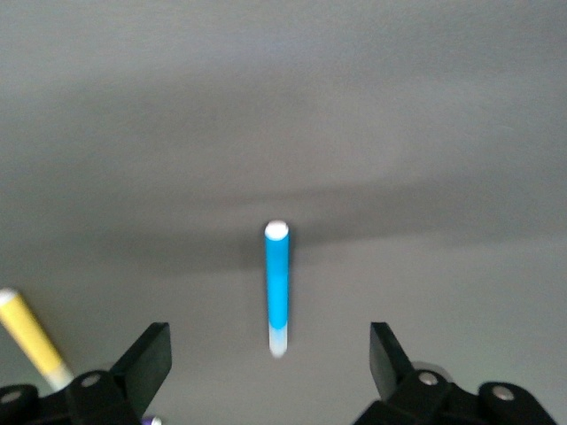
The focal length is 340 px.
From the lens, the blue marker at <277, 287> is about 0.25 metres away.
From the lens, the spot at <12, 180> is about 0.22 metres away.
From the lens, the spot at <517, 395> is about 0.09 metres away.
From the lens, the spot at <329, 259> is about 0.24 metres away.
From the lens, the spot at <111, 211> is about 0.23 metres away.
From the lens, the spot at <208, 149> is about 0.20 metres away.
